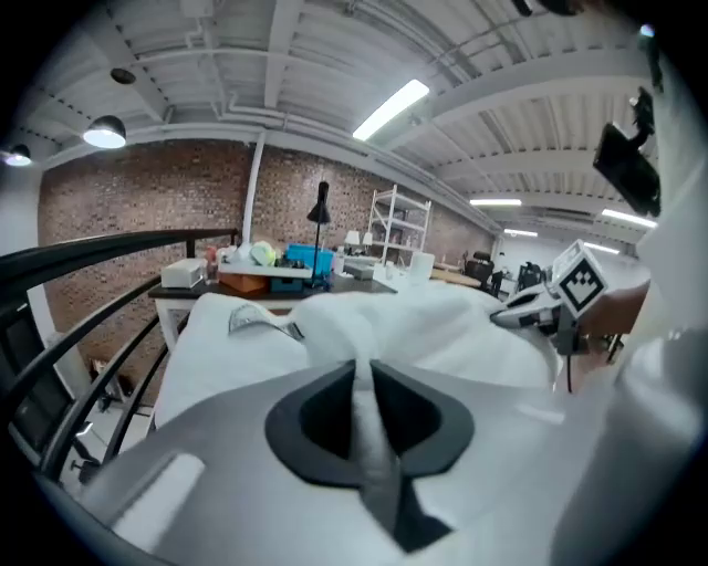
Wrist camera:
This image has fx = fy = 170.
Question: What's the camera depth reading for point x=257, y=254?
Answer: The camera is 0.63 m from point x=257, y=254.

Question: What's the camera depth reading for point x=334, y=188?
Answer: The camera is 2.78 m from point x=334, y=188.

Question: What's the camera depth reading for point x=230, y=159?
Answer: The camera is 1.89 m from point x=230, y=159.

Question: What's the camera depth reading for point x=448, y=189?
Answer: The camera is 3.39 m from point x=448, y=189.

